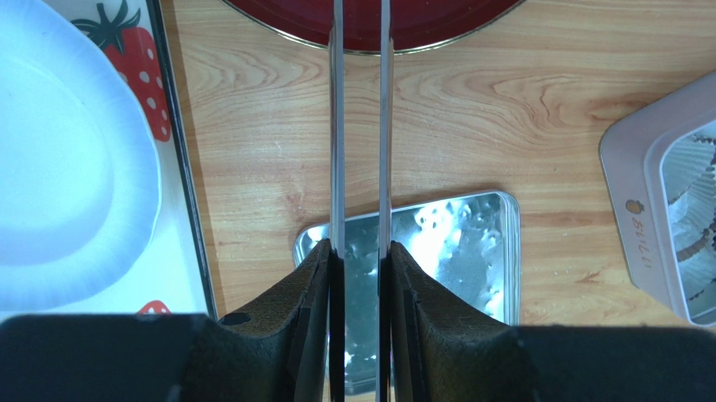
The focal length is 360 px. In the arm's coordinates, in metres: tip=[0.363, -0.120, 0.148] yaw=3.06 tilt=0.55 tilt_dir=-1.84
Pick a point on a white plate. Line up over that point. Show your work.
White plate: pixel (80, 186)
Going straight down, the gripper lands at: (342, 170)
Gap right in the picture: about -0.181 m
Gap up in the picture: about -0.005 m
Picture right, in the arm's axes = (cos(yaw), sin(yaw)) = (cos(3.06), sin(3.06)) = (-0.997, 0.082)
Picture up, in the arm's axes = (-sin(yaw), cos(yaw)) = (-0.082, -0.997)
Move = gap right * picture right + gap up * picture up = -0.181 * (-0.997, 0.082) + (-0.005) * (-0.082, -0.997) = (0.181, -0.010) m
Goal = tip + move = (0.363, -0.120) + (0.181, -0.010) = (0.544, -0.130) m
Distance to move = sqrt(0.181^2 + (-0.010)^2) = 0.181 m
Lined up already (within 0.02 m)? 0.181 >= 0.02, so no
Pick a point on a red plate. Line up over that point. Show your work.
Red plate: pixel (431, 21)
Going straight down, the gripper lands at: (342, 170)
Gap right in the picture: about 0.059 m
Gap up in the picture: about 0.103 m
Picture right, in the arm's axes = (cos(yaw), sin(yaw)) = (cos(3.06), sin(3.06)) = (-0.997, 0.082)
Picture up, in the arm's axes = (-sin(yaw), cos(yaw)) = (-0.082, -0.997)
Move = gap right * picture right + gap up * picture up = 0.059 * (-0.997, 0.082) + 0.103 * (-0.082, -0.997) = (-0.067, -0.098) m
Goal = tip + move = (0.363, -0.120) + (-0.067, -0.098) = (0.296, -0.218) m
Distance to move = sqrt((-0.067)^2 + (-0.098)^2) = 0.119 m
Lined up already (within 0.02 m)? 0.119 >= 0.02, so no
